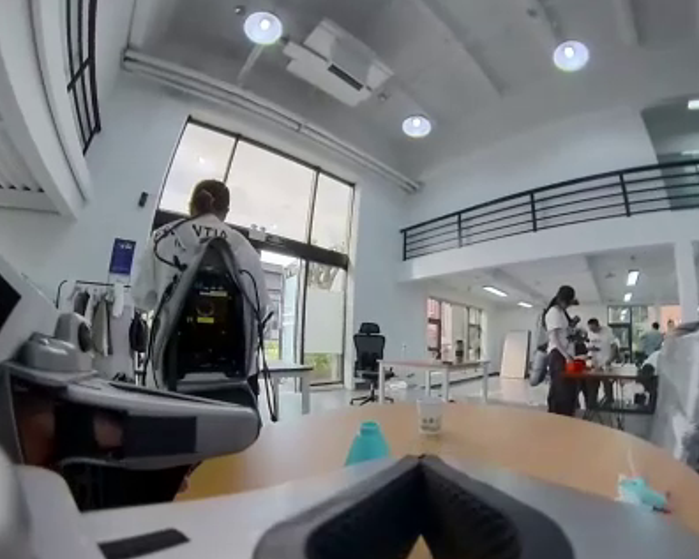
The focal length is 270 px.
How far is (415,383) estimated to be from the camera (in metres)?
5.156

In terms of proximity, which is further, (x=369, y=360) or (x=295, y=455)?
(x=369, y=360)

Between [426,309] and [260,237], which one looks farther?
[426,309]

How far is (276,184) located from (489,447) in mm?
5371

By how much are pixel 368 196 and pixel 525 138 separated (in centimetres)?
332.8

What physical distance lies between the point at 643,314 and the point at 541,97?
4870mm

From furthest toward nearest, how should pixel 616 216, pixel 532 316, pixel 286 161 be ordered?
pixel 532 316 → pixel 286 161 → pixel 616 216

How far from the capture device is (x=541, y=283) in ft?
15.575

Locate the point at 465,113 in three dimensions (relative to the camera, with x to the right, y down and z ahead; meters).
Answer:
(2.166, -3.542, 4.862)

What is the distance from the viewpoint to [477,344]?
20.180 feet

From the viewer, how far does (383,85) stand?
4637mm

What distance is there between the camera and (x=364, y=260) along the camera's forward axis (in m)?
5.489

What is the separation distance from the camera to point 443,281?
570.4cm

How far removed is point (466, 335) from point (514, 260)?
303.8 cm

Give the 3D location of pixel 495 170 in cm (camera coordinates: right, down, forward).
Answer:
(261.5, -218.6, 446.5)

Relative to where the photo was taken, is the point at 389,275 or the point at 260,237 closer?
the point at 260,237

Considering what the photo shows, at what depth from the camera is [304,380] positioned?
201.6 centimetres

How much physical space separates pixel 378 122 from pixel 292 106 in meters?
1.871

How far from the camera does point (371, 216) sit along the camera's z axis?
226.96 inches

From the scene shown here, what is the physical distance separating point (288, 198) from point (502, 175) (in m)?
3.973

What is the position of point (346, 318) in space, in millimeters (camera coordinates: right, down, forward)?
(-64, 756, 5285)

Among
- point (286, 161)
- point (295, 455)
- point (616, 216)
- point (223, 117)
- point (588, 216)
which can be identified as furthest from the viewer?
point (286, 161)

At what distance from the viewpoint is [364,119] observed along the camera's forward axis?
553.8 cm
